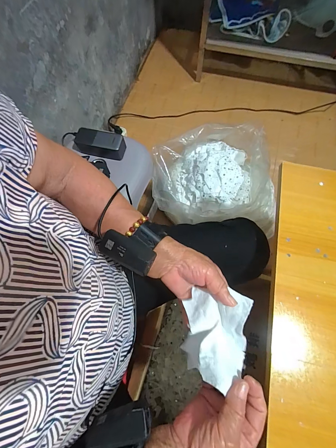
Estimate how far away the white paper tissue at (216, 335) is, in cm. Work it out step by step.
Endpoints: (229, 287), (214, 388)
Real size ≈ 14.0 cm
Apparent size = √((229 - 214)² + (388 - 287)²) = 102 px
Focal length ≈ 220 px
Depth = focal length × real size / apparent size = 220 × 14.0 / 102 = 30.2 cm
